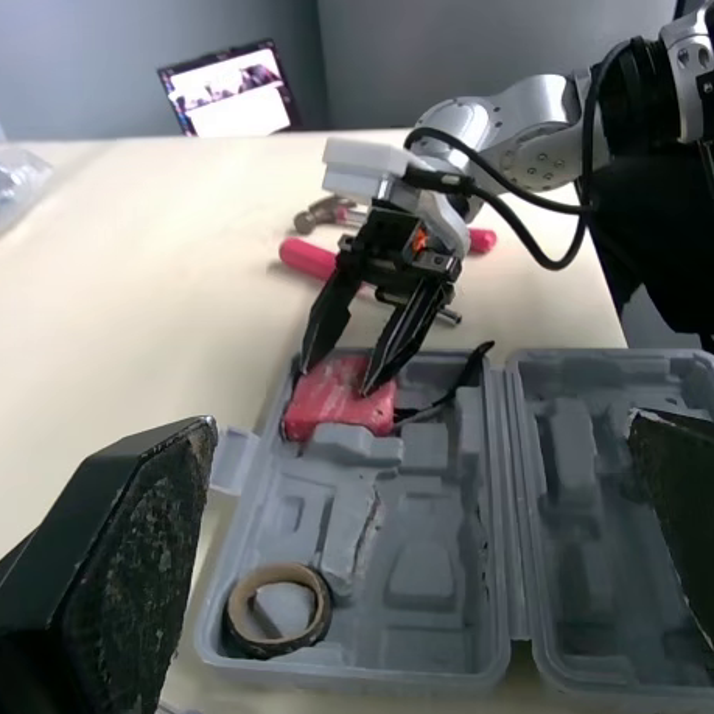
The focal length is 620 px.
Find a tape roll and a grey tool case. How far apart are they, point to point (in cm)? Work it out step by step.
Tape roll: at (252, 644), depth ≈ 23.0 cm
Grey tool case: at (478, 529), depth ≈ 26.1 cm
Difference in the image plane ≈ 9.7 cm
Depth difference = 26.1 − 23.0 = 3.1 cm
Distance = √(difference in the image plane² + depth difference²) = √(9.7² + 3.1²) = 10.2 cm
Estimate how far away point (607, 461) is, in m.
0.29
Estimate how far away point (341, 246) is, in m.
0.35
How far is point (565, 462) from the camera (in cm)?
28.7
